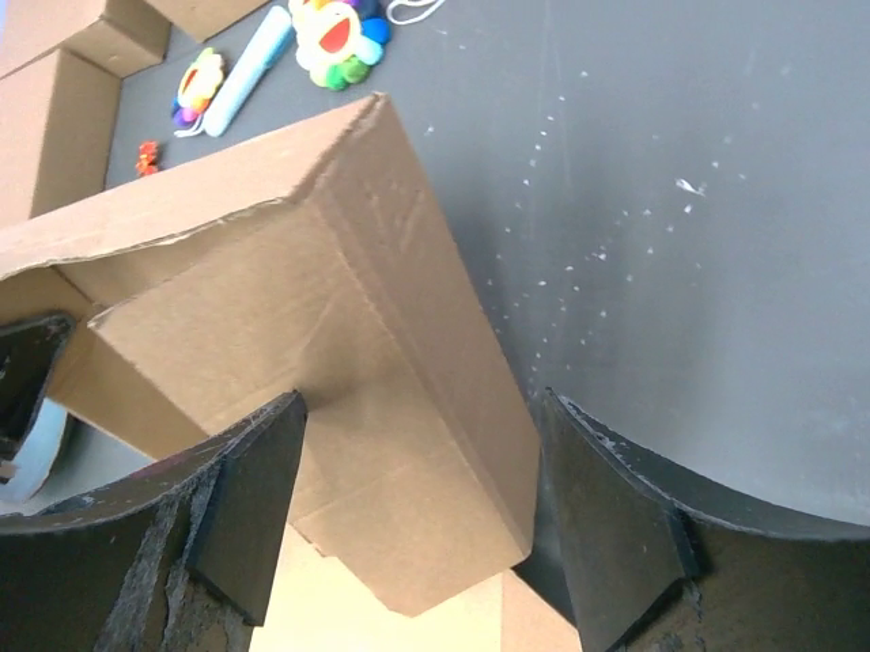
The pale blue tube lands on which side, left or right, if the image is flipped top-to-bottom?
left

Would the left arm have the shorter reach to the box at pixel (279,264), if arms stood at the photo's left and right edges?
yes

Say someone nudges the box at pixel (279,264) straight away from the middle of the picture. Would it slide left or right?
left

